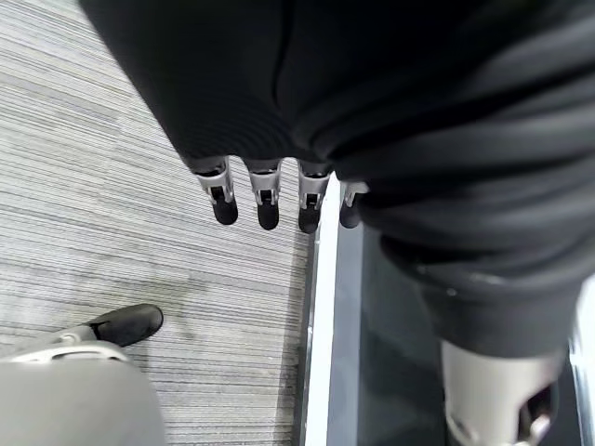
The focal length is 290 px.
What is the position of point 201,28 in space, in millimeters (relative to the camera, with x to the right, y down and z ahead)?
(-20, -40, 56)

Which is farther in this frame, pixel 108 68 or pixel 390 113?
pixel 108 68

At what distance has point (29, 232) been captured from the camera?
0.516 meters

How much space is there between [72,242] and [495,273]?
0.670m

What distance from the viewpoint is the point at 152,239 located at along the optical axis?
1.965 feet

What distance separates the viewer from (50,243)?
52.7 centimetres

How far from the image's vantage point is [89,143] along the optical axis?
1.876 ft

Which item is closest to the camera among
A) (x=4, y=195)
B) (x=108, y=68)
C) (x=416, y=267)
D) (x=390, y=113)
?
(x=390, y=113)

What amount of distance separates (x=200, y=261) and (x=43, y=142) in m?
0.358

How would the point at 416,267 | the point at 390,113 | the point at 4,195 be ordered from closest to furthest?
the point at 390,113
the point at 416,267
the point at 4,195

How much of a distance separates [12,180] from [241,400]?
23.97 inches

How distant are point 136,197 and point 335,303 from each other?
459 mm

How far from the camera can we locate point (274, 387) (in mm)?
682

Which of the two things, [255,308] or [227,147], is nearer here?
[227,147]

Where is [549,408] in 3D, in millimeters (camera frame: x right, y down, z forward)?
(78, 54, 92)

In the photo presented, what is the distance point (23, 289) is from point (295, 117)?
2.160 feet

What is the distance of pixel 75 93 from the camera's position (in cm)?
57.2

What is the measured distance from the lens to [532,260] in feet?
0.217

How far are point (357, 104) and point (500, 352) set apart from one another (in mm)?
71

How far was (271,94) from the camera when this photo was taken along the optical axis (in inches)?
2.74

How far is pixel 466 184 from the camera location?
0.062 m

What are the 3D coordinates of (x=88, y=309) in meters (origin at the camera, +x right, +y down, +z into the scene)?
(-0.400, 0.131, 0.541)

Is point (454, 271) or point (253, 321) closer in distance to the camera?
point (454, 271)
